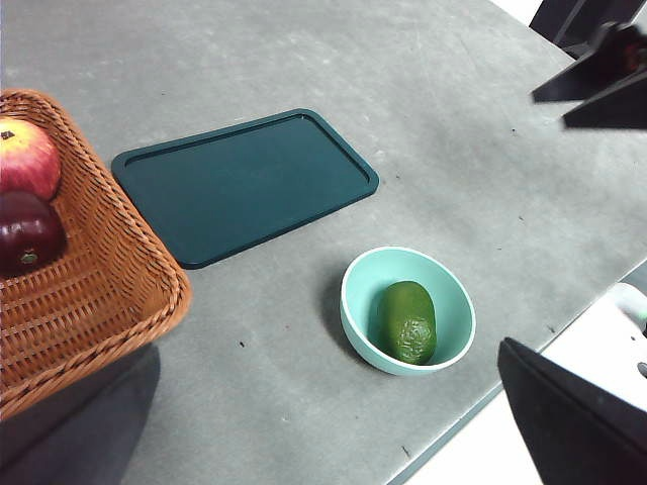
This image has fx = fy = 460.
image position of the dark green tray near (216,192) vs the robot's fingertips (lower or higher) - Higher
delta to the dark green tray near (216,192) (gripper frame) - 12.1 centimetres to the left; 4.8 centimetres down; 36.4 centimetres forward
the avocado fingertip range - 27.6 centimetres
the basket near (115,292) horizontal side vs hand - Left
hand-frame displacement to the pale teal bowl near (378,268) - 4.4 centimetres to the right; 10.4 centimetres down; 29.3 centimetres forward
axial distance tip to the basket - 23.7 centimetres
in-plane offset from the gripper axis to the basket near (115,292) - 17.9 centimetres to the left; 10.1 centimetres down
